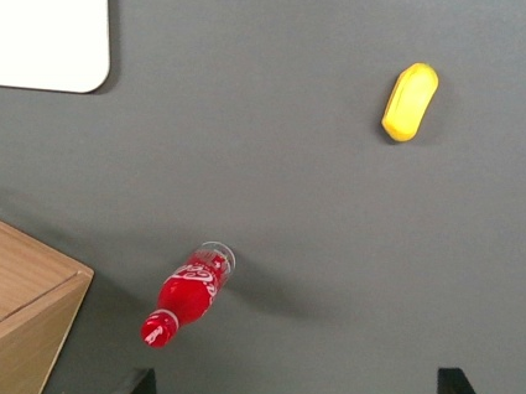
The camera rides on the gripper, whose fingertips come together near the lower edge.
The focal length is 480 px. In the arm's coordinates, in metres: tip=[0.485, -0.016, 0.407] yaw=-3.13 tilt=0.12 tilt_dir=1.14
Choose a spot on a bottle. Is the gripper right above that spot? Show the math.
Bottle: at (187, 293)
Where the gripper would land: (332, 175)
Gap right in the picture ≈ -0.140 m
Gap up in the picture ≈ -0.094 m
Picture right, in the arm's axes = (cos(yaw), sin(yaw)) = (cos(-3.13), sin(-3.13)) = (-1.000, -0.012)
Picture up, in the arm's axes = (-sin(yaw), cos(yaw)) = (0.012, -1.000)
Move = gap right × picture right + gap up × picture up = -0.140 × (-1.000, -0.012) + (-0.094) × (0.012, -1.000) = (0.139, 0.096) m
Target = tip + move = (0.485, -0.016) + (0.139, 0.096) = (0.624, 0.080) m
Distance to move = √(0.139² + 0.096²) = 0.169 m
Lined up (within 0.02 m)? 0.169 ≥ 0.02, so no
